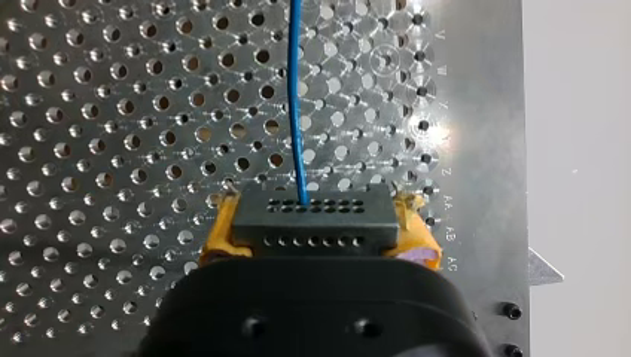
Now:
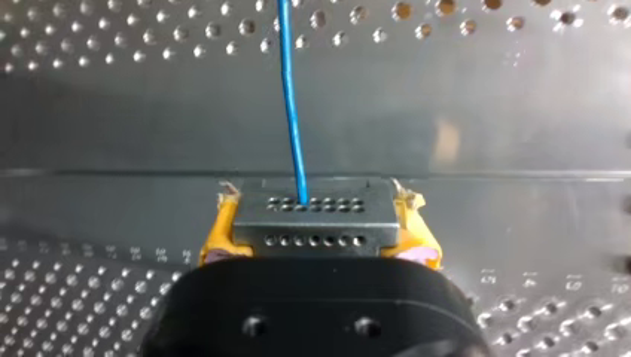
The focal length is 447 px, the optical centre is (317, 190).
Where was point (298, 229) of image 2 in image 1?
moved
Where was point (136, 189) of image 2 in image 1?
out of view
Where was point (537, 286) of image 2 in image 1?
out of view
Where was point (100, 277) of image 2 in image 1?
out of view
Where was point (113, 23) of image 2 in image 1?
out of view
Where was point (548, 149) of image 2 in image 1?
out of view
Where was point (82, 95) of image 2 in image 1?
out of view
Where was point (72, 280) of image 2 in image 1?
out of view
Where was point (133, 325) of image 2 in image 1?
out of view
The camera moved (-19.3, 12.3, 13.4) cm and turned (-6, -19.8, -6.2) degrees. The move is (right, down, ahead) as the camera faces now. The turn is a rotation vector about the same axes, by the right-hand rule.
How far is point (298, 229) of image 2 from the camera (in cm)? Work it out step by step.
Match in image 1: it moved, so can't triangulate
Depth by eye: about 11.1 cm
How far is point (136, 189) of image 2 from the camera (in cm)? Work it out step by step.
Match in image 1: out of view, so can't triangulate
Depth by eye: about 31.5 cm
